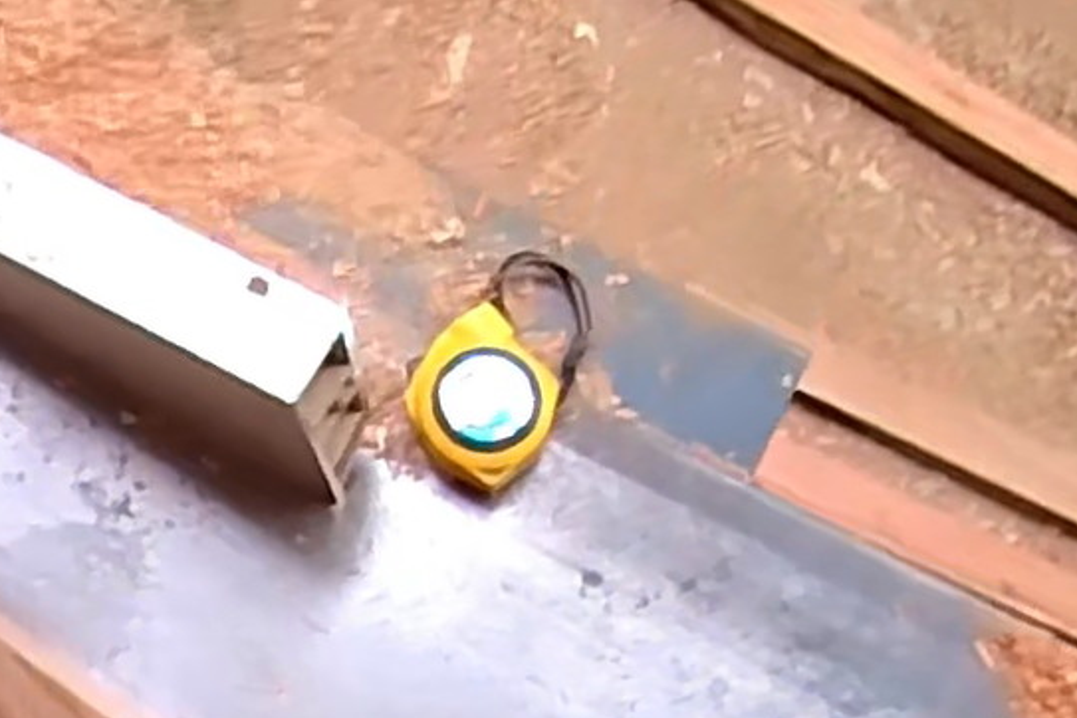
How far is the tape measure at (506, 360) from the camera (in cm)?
54.9
